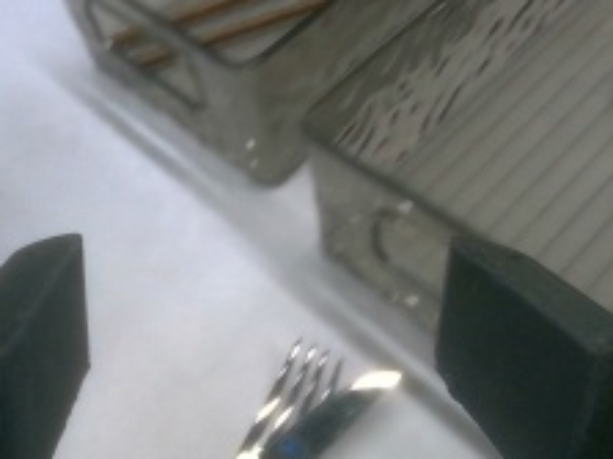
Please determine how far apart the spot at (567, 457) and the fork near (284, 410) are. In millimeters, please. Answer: 158
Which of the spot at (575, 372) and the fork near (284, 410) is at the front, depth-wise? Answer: spot at (575, 372)
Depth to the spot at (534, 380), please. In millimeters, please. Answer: 81
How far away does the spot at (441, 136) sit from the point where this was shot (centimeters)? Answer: 28
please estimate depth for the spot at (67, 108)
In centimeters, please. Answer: 32
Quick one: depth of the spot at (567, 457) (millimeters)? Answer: 76
